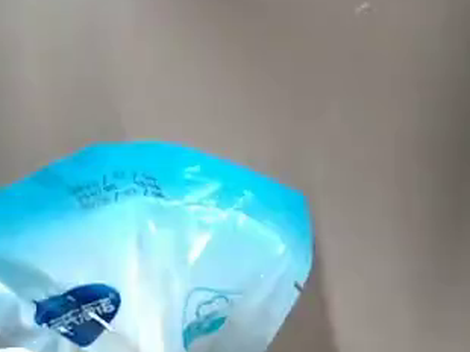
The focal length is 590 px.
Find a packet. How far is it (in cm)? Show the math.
Pixel: (146, 264)
Edge pixels: (17, 343), (257, 173)
Apparent span = sqrt((257 - 17)^2 + (343 - 173)^2) = 294 px
True span ≈ 7.3 cm
Distance from the camera = focal length * true span / apparent span = 590 * 7.3 / 294 = 14.6 cm
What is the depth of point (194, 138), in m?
0.379
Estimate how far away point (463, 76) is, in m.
0.331
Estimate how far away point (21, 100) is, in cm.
41.5
